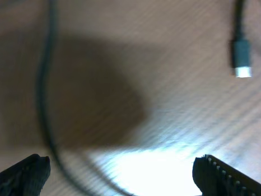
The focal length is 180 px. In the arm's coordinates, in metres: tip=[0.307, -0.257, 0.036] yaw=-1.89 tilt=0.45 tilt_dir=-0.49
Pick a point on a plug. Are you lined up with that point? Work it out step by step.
Plug: at (242, 56)
Spot straight below the gripper: (116, 144)
Offset right in the picture ≈ 0.095 m
Offset up in the picture ≈ 0.068 m
Picture right, in the arm's axes = (cos(yaw), sin(yaw)) = (cos(-1.89), sin(-1.89)) = (-0.314, -0.949)
Picture up, in the arm's axes = (-sin(yaw), cos(yaw)) = (0.949, -0.314)
Move = offset right * picture right + offset up * picture up = 0.095 * (-0.314, -0.949) + 0.068 * (0.949, -0.314) = (0.035, -0.112) m
Target = tip + move = (0.307, -0.257) + (0.035, -0.112) = (0.342, -0.369) m
Distance to move = sqrt(0.035^2 + (-0.112)^2) = 0.117 m
Lined up (within 0.02 m)? 0.117 >= 0.02, so no
